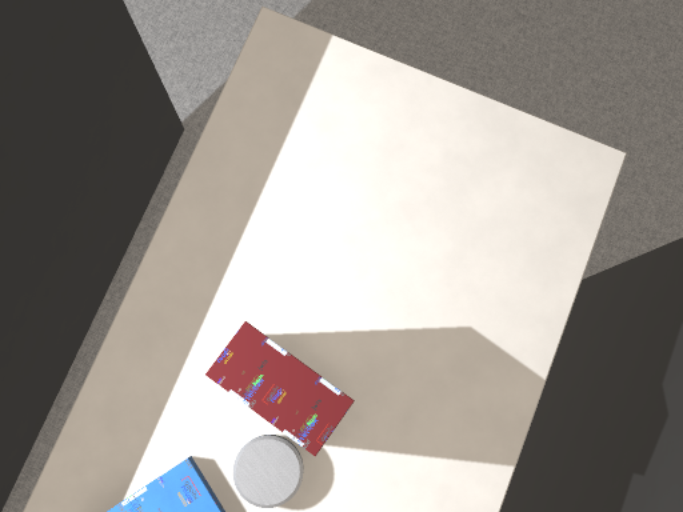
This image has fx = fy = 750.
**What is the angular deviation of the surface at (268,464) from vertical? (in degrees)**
90

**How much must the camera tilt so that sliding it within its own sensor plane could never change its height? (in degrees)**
11

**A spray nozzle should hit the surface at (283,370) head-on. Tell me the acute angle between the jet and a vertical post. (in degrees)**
0

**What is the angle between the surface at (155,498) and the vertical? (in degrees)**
90

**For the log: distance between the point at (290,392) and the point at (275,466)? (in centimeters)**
18

